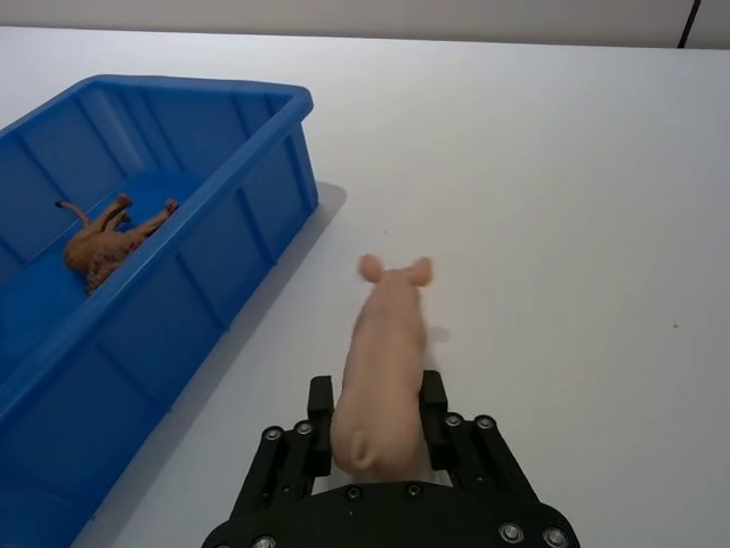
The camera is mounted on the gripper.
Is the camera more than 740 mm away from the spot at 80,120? No.
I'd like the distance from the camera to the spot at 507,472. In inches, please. Depth: 4.8 in.
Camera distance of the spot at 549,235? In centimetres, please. Maybe 24.3 cm.
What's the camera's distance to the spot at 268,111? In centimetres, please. Estimated at 25.6 cm.
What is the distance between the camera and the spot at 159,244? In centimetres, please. About 17.3 cm from the camera.
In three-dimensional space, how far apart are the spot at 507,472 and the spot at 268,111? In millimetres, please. It's about 220 mm.
